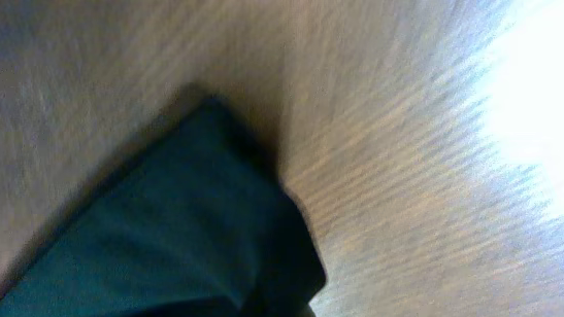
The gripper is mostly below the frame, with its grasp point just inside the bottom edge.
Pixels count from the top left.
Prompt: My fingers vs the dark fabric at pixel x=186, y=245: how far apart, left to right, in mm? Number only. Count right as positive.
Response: -28

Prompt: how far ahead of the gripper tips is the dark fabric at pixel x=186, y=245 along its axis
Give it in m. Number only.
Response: 0.017

